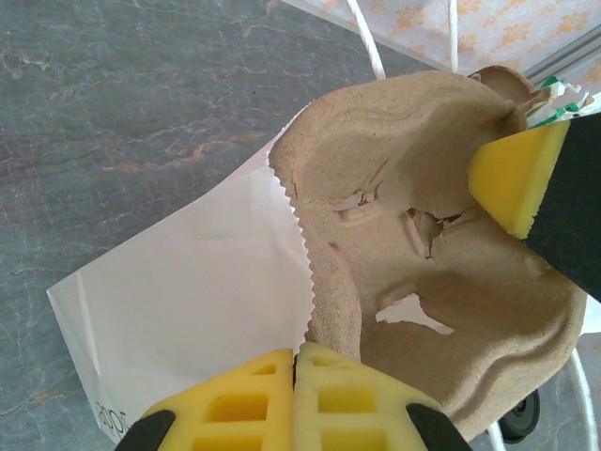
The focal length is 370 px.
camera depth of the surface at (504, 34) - 69 cm
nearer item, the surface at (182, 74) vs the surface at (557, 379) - The surface at (182, 74)
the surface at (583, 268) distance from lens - 10 cm
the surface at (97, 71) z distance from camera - 38 cm
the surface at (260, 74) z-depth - 48 cm
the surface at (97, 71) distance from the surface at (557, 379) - 80 cm
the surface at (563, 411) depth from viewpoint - 60 cm
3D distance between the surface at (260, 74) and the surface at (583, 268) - 46 cm
